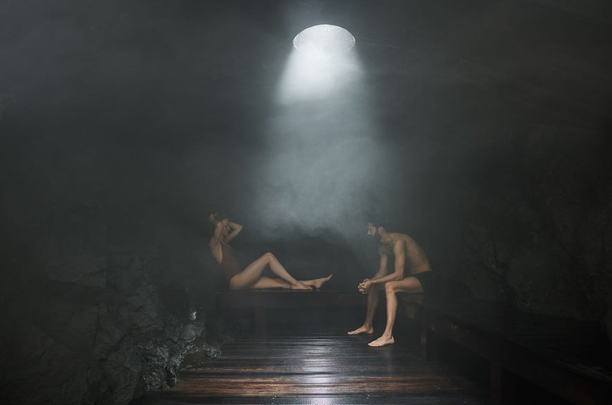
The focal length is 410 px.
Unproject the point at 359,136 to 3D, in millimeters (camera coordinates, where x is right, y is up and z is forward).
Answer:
(849, 1042, 6555)

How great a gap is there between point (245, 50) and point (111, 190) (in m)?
2.91

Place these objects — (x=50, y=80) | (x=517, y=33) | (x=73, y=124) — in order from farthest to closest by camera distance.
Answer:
(x=73, y=124) → (x=50, y=80) → (x=517, y=33)

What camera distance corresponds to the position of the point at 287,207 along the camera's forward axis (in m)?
7.30

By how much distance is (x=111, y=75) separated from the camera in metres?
4.08

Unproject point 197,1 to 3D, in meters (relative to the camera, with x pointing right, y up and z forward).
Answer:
(-0.83, 1.54, 3.16)

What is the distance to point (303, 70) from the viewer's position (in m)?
4.61

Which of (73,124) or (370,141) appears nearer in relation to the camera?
(73,124)

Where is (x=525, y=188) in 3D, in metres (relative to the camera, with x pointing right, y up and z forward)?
(2.57, 0.17, 4.82)

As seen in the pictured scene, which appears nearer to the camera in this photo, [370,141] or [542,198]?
[542,198]

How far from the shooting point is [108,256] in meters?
4.26

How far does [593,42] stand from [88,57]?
4022 mm

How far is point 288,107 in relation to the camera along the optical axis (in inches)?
221

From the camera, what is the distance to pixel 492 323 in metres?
3.13

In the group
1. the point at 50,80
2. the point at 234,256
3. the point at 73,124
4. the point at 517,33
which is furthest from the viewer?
the point at 234,256

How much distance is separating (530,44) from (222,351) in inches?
160

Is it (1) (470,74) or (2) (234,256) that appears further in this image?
(2) (234,256)

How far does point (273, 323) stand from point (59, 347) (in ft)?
13.8

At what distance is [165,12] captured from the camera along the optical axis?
3.25m

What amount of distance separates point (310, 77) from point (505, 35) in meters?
2.24

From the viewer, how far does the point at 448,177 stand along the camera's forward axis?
6.12m

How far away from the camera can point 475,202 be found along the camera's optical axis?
5574 millimetres

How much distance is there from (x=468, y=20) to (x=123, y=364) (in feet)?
12.1
